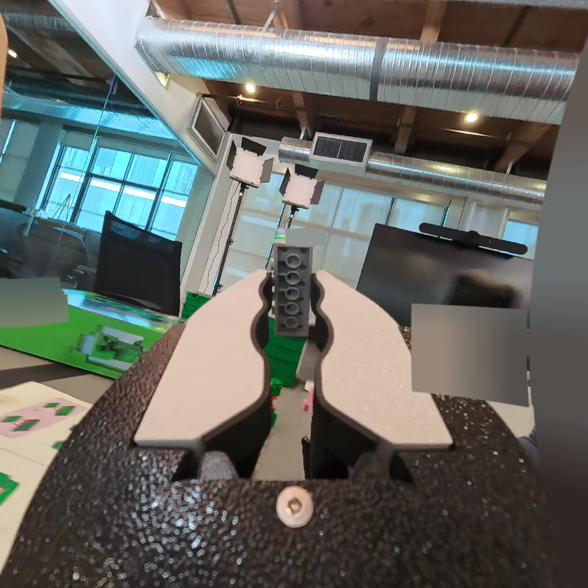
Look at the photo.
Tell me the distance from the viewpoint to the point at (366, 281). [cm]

293.7

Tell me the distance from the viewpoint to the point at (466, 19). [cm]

241.1

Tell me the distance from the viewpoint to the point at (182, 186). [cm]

489.9

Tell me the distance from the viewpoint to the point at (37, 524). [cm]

5.0

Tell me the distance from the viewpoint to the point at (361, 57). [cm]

230.1

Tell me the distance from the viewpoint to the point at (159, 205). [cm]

493.6

